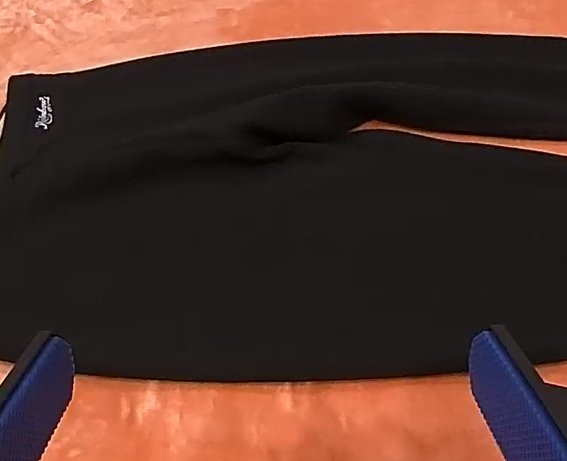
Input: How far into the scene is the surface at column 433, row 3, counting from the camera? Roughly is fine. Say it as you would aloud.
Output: Five hundred fifty-seven millimetres
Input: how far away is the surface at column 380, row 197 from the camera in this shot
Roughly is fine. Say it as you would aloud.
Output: Three hundred seventy-five millimetres
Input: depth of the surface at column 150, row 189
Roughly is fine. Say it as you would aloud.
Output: Four hundred three millimetres
